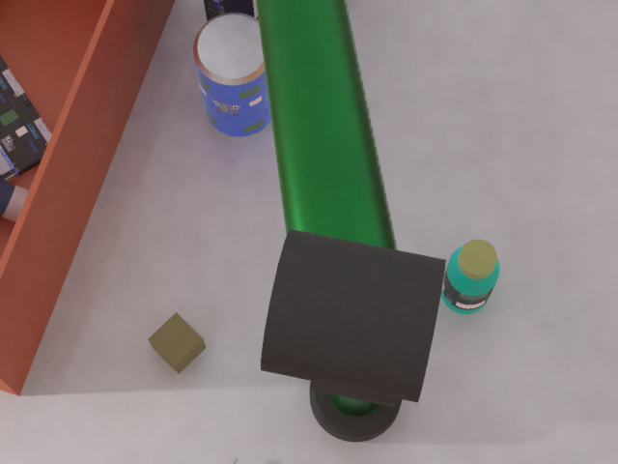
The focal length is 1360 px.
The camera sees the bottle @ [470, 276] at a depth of 1090 millimeters.
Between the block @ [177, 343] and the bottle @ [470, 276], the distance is 250 millimeters.
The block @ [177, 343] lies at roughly 1135 millimeters from the camera.
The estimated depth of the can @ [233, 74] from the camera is 1112 millimeters.
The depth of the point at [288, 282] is 523 millimeters.
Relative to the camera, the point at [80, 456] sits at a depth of 1139 millimeters.
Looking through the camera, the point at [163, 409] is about 1151 millimeters away.
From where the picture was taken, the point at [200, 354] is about 1165 millimeters away.
